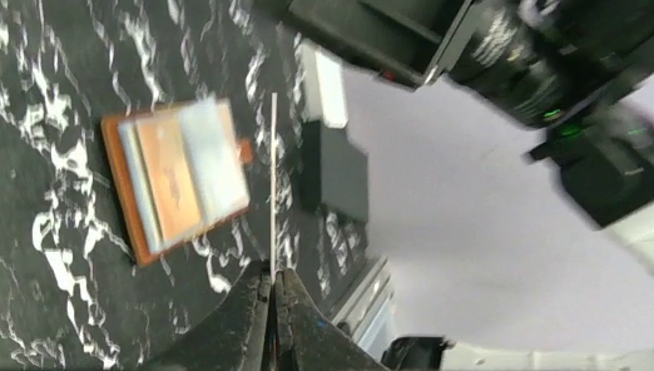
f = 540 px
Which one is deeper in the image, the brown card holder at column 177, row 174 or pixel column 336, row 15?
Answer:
The brown card holder at column 177, row 174
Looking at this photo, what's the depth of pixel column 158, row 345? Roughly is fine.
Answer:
382 millimetres
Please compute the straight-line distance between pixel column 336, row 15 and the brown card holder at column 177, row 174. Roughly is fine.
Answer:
185 millimetres
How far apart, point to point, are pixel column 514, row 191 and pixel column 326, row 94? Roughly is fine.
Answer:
294 millimetres
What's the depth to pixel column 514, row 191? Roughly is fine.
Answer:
763 millimetres
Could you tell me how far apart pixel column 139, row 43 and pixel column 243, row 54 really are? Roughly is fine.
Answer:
154 millimetres
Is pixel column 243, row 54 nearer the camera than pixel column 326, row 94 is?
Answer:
Yes
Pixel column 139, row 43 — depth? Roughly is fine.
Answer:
402 millimetres
